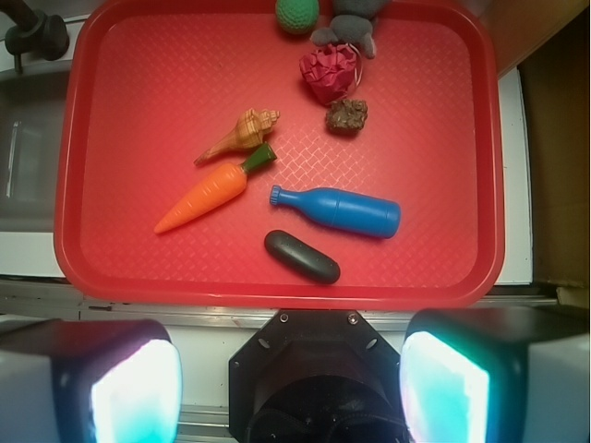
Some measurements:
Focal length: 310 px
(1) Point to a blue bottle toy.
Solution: x=338, y=210
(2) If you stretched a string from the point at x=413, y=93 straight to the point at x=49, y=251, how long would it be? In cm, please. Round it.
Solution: 38
